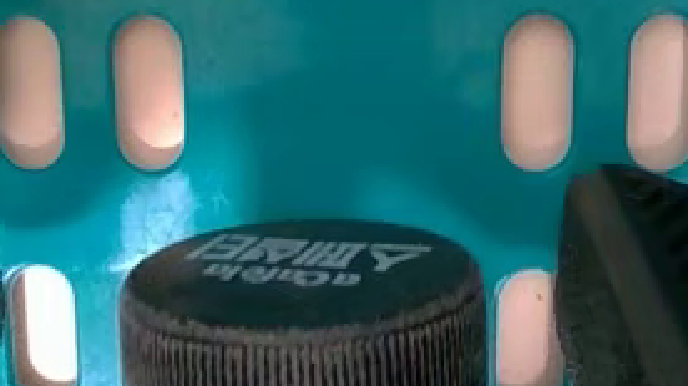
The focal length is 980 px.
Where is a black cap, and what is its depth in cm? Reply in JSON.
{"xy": [302, 354], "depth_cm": 8.9}
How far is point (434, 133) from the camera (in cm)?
14.2
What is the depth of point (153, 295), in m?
0.10
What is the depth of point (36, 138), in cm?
14.4
